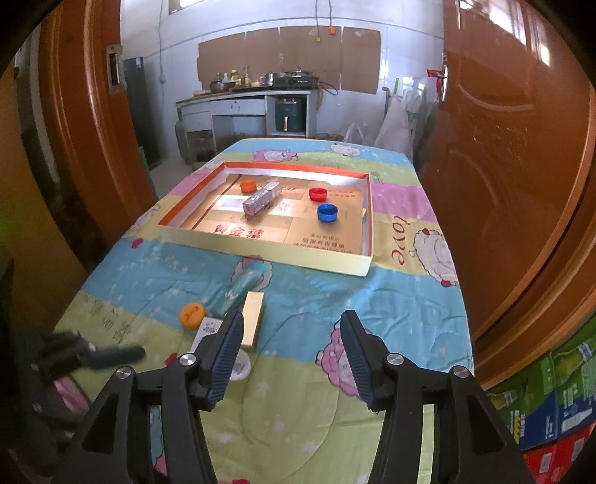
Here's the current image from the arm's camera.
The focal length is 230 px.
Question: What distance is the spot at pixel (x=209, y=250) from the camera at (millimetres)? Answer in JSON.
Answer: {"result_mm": 301}

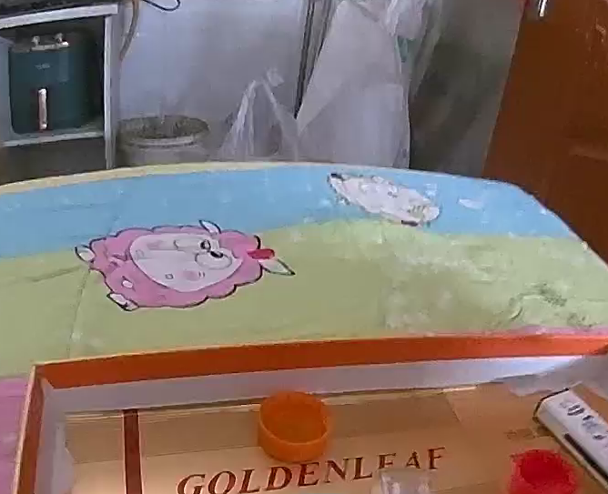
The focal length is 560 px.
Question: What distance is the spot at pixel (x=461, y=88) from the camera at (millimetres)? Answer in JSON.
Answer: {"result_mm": 1495}

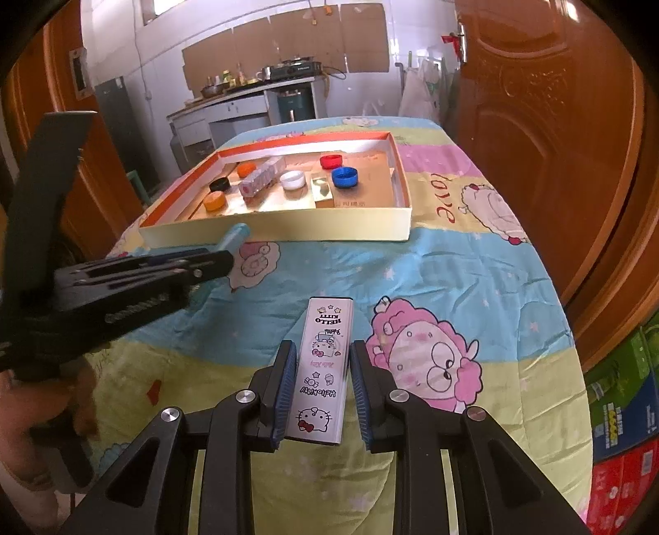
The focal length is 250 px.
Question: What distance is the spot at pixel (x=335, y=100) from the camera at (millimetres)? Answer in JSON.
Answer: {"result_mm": 1646}

